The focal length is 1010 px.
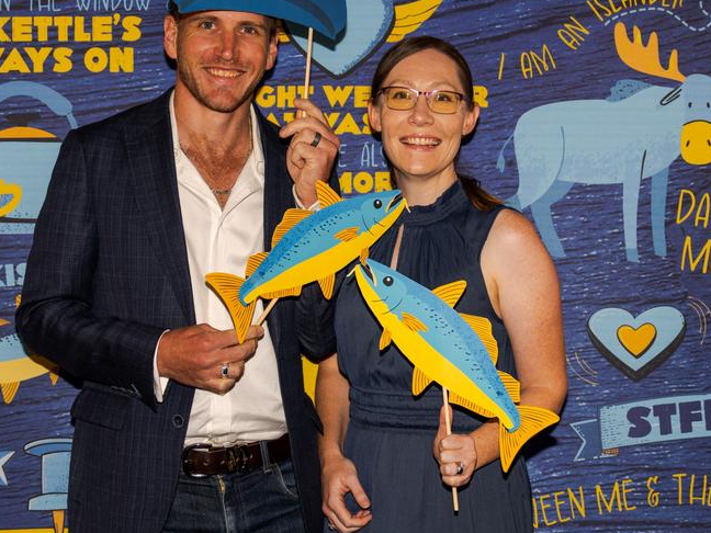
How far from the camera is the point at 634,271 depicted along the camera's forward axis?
2.70 meters

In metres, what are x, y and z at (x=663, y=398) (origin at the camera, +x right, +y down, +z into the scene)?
(0.82, 0.35, 2.70)

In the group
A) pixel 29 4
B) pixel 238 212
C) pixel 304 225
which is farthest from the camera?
pixel 29 4

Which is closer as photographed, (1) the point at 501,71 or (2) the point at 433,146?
(2) the point at 433,146

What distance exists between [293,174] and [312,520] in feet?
2.29

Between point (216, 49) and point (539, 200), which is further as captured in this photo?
point (539, 200)

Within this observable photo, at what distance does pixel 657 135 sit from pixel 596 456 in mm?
873

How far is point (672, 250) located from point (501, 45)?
2.33 feet

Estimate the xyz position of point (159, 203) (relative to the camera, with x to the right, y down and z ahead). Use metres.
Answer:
(-0.38, -0.12, 1.97)

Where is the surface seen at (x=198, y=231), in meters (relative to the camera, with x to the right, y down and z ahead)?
(-0.32, -0.07, 2.02)

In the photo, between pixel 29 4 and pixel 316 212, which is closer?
pixel 316 212

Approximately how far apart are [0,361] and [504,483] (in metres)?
1.42

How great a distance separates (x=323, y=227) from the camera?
1691mm

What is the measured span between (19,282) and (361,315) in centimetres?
113

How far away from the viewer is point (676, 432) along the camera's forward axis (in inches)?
107

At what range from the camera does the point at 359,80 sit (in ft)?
8.70

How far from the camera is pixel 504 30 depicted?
2.66 metres

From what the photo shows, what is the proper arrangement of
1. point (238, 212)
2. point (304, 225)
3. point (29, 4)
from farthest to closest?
point (29, 4)
point (238, 212)
point (304, 225)

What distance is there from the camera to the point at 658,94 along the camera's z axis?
8.82ft

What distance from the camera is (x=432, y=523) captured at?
1.79 m

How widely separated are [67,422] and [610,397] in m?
1.44

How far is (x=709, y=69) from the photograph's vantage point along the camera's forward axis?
2.71 meters

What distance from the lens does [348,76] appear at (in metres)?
2.65
